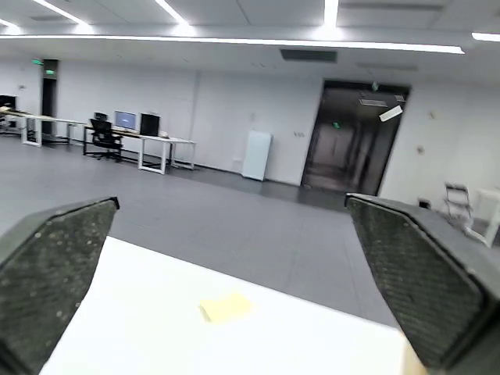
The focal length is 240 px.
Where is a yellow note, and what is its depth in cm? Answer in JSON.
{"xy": [225, 307], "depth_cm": 41.8}
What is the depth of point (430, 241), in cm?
5.7
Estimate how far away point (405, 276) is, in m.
0.07
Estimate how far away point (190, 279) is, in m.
0.48
